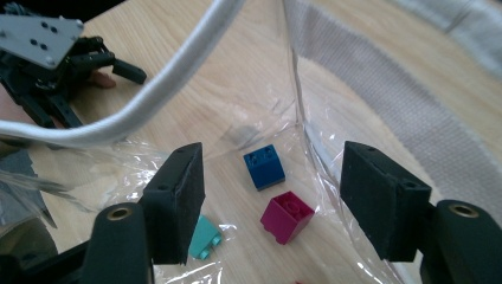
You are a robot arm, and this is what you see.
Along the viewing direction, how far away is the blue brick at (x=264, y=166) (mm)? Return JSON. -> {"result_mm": 244}
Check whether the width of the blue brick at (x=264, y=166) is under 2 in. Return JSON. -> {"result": true}
